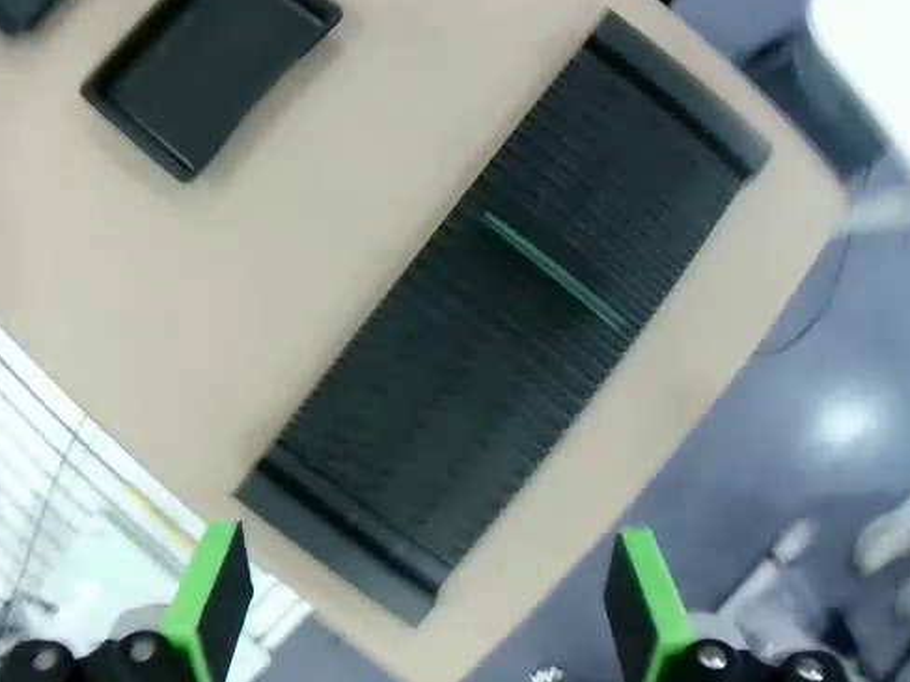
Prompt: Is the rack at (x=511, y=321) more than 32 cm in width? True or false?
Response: false

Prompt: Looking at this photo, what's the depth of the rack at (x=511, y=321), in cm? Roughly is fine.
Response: roughly 51 cm

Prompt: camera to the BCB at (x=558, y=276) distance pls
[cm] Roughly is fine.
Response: roughly 50 cm

